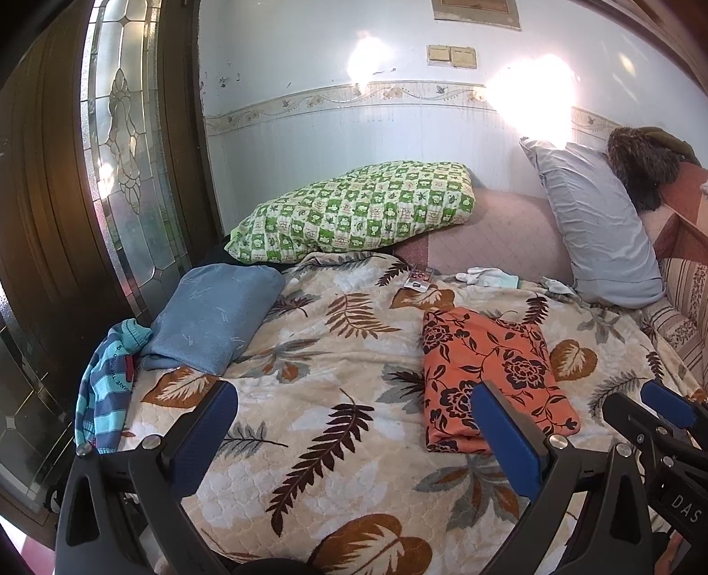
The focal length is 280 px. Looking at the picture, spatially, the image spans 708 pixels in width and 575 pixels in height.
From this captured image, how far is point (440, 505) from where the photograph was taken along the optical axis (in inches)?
9.47

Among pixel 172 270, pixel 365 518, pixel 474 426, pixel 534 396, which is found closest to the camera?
pixel 365 518

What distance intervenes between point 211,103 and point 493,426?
143.2 cm

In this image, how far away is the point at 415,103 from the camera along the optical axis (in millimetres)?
811

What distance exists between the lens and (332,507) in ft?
0.816

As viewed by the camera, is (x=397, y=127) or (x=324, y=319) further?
(x=397, y=127)

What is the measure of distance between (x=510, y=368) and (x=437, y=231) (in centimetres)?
44.7

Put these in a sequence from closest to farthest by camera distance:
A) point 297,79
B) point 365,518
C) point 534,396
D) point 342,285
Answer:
1. point 365,518
2. point 534,396
3. point 342,285
4. point 297,79

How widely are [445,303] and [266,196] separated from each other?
933 millimetres

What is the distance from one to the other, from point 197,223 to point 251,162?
1.189ft

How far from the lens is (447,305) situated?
60.8cm

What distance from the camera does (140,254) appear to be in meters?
0.807

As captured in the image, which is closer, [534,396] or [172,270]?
[534,396]

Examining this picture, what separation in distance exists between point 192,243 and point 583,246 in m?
1.410

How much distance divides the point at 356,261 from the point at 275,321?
0.285m

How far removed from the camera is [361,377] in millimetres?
441

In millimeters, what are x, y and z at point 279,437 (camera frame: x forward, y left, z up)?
(334, 105, -208)

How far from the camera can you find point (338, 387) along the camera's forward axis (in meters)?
0.418

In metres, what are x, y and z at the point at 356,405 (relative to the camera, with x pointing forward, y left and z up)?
(0.389, -0.003, -0.177)

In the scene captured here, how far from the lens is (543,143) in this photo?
0.639 metres

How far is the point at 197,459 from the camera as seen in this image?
0.225 feet

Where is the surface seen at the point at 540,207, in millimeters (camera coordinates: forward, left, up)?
(700, -585, 261)
